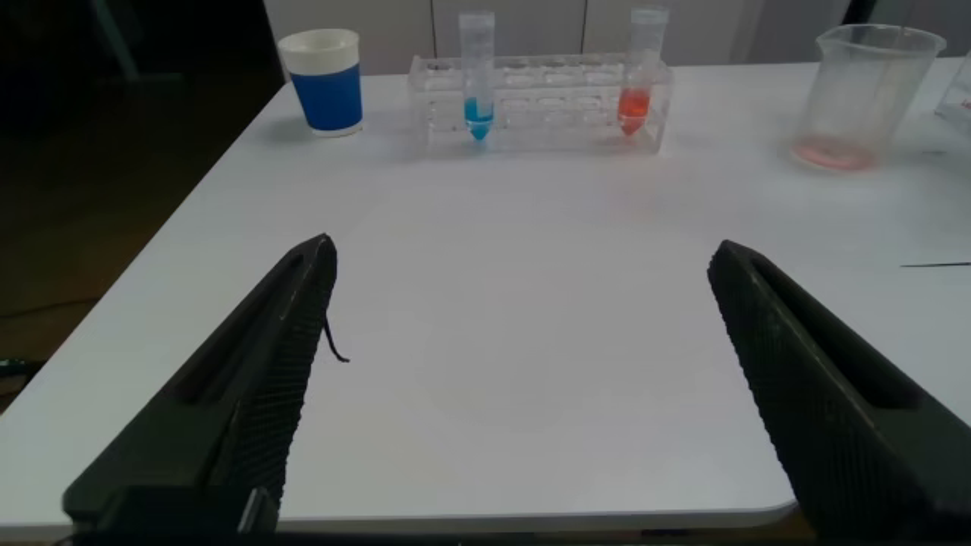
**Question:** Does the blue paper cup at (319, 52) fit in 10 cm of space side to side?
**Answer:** Yep

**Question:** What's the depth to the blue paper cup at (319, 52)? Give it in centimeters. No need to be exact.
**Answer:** 46 cm

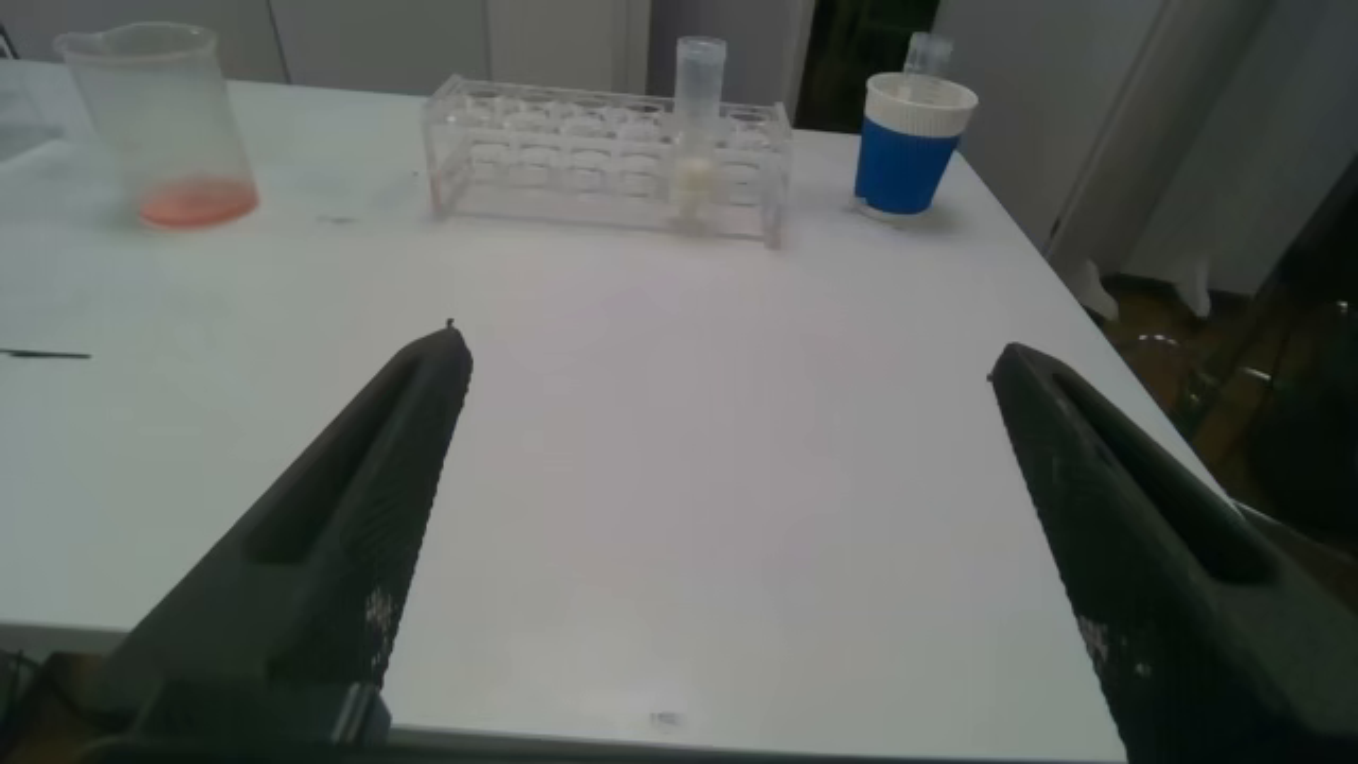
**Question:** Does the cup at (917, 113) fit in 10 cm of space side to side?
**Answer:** Yep

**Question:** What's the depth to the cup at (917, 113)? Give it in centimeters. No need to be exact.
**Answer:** 46 cm

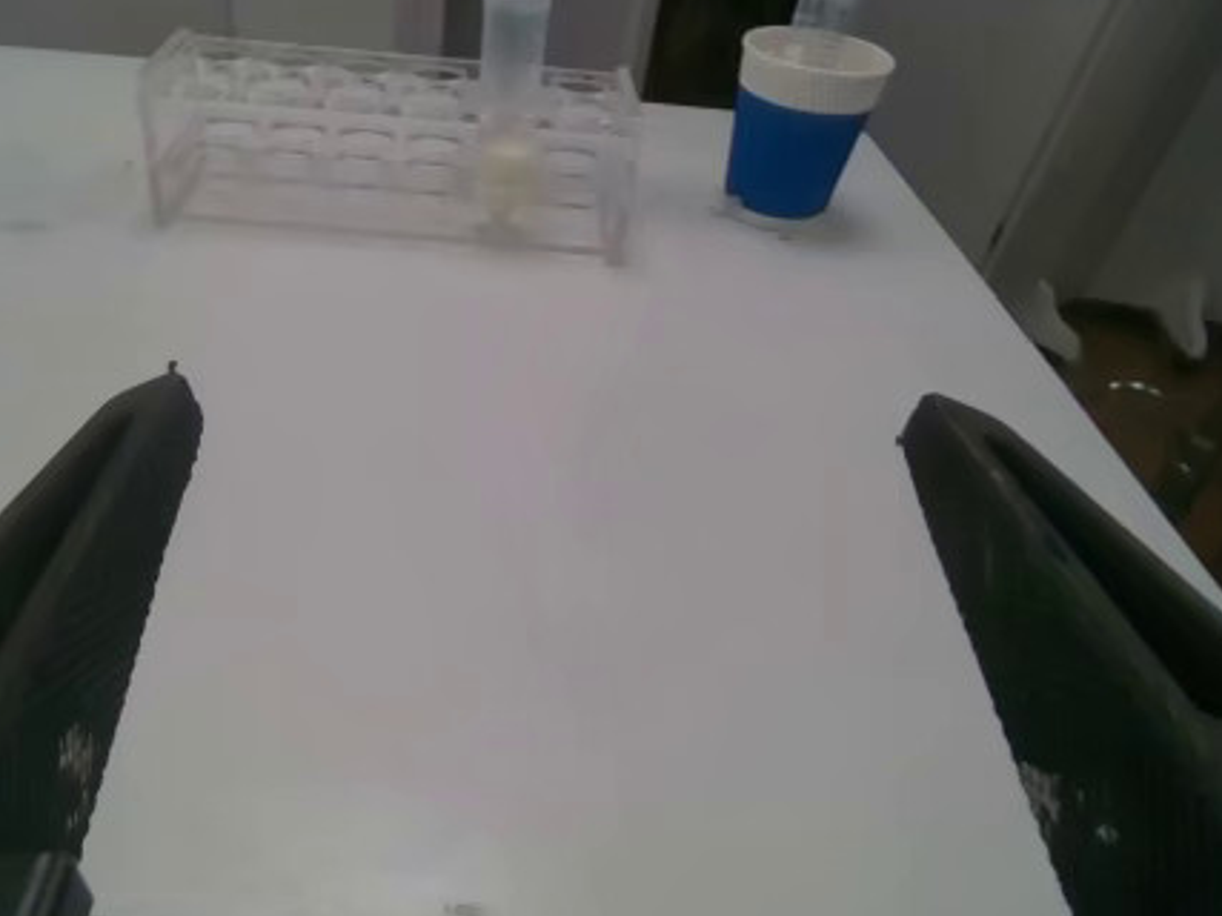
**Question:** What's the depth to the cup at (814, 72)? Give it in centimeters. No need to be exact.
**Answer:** 45 cm

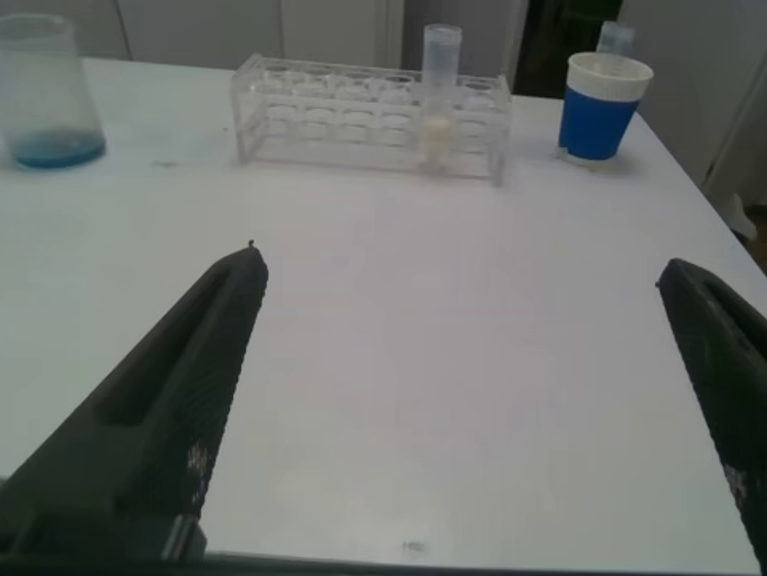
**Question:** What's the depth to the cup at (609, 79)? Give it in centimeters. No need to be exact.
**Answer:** 45 cm

